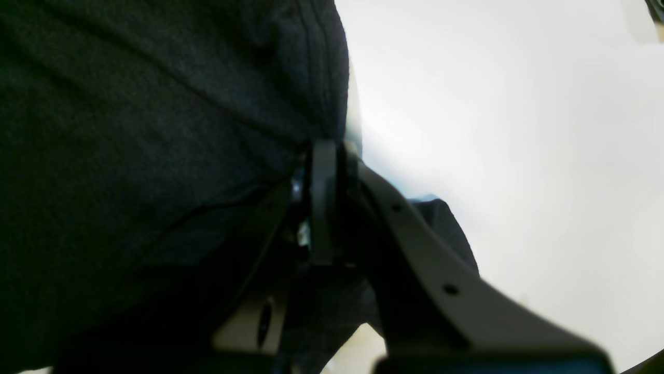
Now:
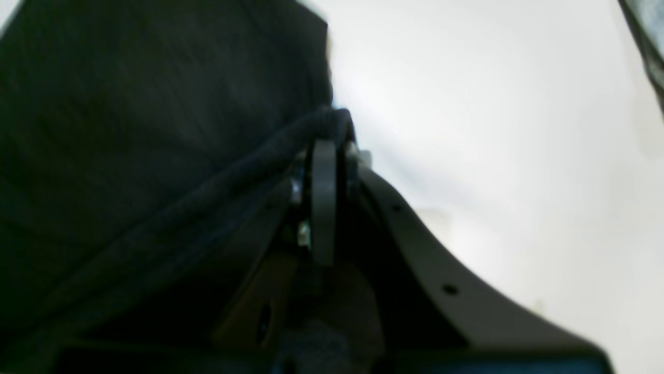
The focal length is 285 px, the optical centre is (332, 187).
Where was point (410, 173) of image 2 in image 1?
[383, 35]
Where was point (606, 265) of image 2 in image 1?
[583, 138]
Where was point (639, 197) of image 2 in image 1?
[621, 65]
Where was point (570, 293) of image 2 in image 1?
[546, 169]
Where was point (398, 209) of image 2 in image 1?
on the gripper
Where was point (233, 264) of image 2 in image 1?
on the gripper
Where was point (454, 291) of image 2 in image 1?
on the gripper
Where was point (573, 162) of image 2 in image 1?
[557, 24]
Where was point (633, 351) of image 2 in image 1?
[605, 229]
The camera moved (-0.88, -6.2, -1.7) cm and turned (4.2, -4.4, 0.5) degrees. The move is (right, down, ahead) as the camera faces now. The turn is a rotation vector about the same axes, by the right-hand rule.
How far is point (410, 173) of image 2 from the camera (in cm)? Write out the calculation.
In image 1: (383, 35)
Lens distortion: small
With the camera's turn undone = (383, 35) rotated by (-4.2, 4.4, -0.5) degrees = (402, 58)
Shift in y = 58 − 173 = -115 px
Pixels from centre = 58 − 187 = -129 px
Depth = (focal length × move down − pixels from centre × move ahead) ÷ shift = (285 × (-6.2) − (-129) × (-1.7)) ÷ (-115) = (-1767 − 219.3) ÷ (-115) = -1986.3 ÷ (-115) = 17.3 cm
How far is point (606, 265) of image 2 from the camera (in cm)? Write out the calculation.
In image 1: (583, 138)
Lens distortion: small
With the camera's turn undone = (583, 138) rotated by (-4.2, 4.4, -0.5) degrees = (621, 154)
Shift in y = 154 − 265 = -111 px
Pixels from centre = 154 − 187 = -33 px
Depth = (focal length × move down − pixels from centre × move ahead) ÷ shift = (285 × (-6.2) − (-33) × (-1.7)) ÷ (-111) = (-1767 − 56.1) ÷ (-111) = -1823.1 ÷ (-111) = 16.4 cm
